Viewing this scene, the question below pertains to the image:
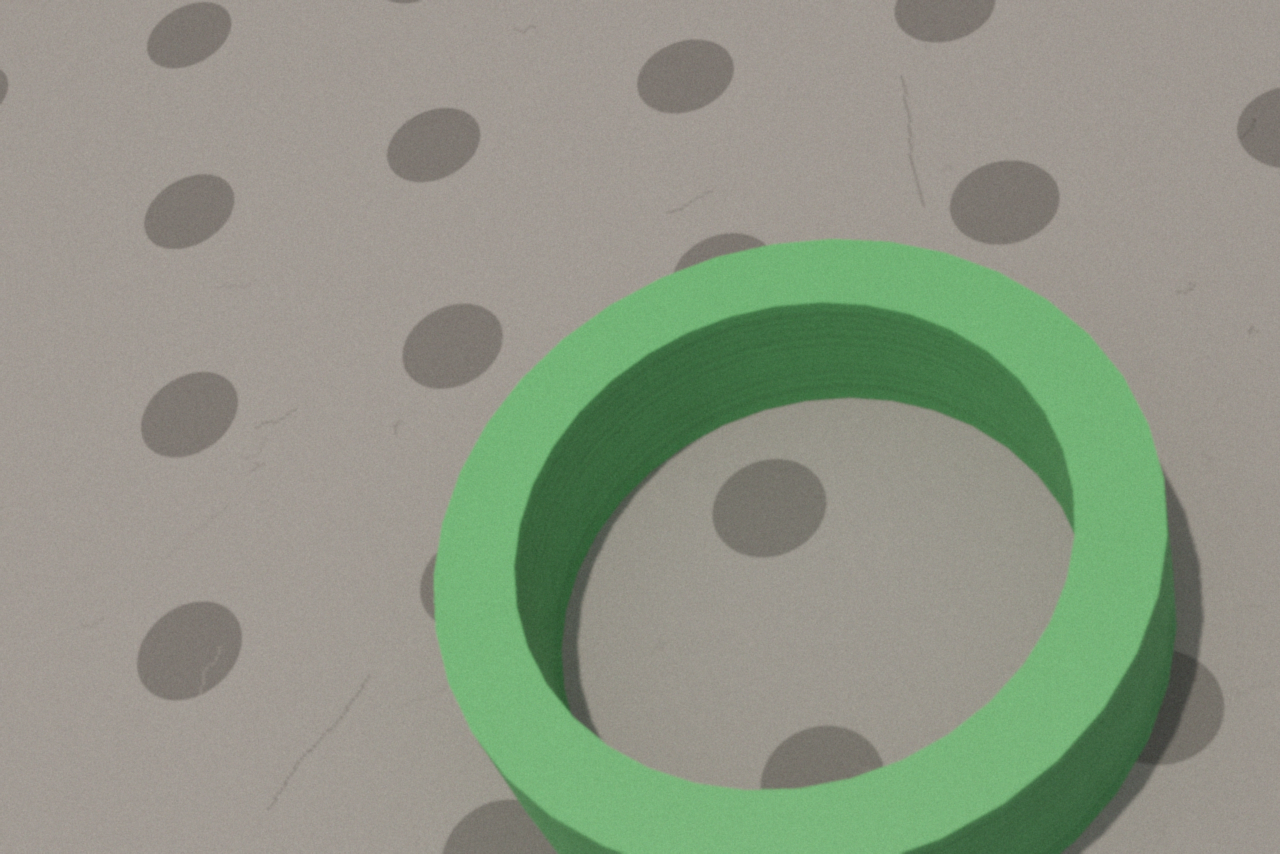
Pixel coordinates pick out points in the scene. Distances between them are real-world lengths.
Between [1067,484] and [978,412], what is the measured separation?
25 mm

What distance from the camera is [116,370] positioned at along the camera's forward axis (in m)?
0.373

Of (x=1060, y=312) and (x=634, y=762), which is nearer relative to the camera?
(x=634, y=762)

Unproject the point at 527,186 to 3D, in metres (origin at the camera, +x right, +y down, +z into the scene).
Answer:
(-0.019, -0.041, 0.374)

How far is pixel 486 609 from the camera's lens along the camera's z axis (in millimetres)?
298

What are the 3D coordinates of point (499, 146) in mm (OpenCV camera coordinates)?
(-24, -49, 381)

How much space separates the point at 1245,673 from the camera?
29.1 centimetres

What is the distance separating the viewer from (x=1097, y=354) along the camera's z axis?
0.297 m

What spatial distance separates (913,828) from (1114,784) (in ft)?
0.113

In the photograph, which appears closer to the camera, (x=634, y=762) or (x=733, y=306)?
(x=634, y=762)

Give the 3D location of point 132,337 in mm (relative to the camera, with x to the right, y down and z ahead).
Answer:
(-87, -15, 377)

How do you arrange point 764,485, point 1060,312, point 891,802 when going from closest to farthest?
point 891,802, point 1060,312, point 764,485

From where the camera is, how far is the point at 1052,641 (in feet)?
0.900

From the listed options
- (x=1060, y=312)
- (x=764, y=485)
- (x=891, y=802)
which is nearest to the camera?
(x=891, y=802)

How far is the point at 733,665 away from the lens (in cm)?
31.1

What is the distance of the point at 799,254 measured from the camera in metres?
0.320

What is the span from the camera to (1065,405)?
293 millimetres

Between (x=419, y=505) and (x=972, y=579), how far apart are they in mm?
88

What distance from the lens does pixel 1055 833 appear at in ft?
0.914

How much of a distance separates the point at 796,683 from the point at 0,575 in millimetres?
134

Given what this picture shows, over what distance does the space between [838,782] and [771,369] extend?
77mm

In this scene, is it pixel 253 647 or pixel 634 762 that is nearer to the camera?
pixel 634 762

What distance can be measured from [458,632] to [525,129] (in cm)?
11.7
